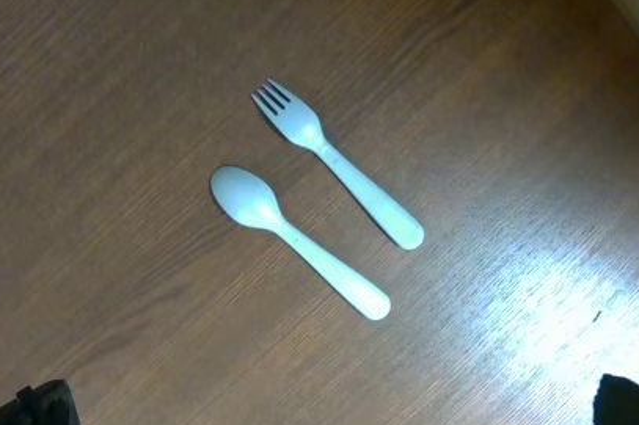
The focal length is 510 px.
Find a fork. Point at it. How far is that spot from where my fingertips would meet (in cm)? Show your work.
Where the fingertips would meet: pixel (321, 409), depth ≈ 9.5 cm
Fork: pixel (335, 162), depth ≈ 36.3 cm
Forward = object depth - fingertip depth = 36.3 - 9.5 = 26.8 cm
Right of the fingertips ≈ 1.0 cm
Down from the fingertips ≈ -7.8 cm
Straight-line distance = √(forward² + right² + down²) = √(26.8² + 1.0² + (-7.8)²) = 27.9 cm
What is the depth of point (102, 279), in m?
0.356
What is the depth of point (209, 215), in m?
0.360
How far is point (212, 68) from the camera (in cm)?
35.0
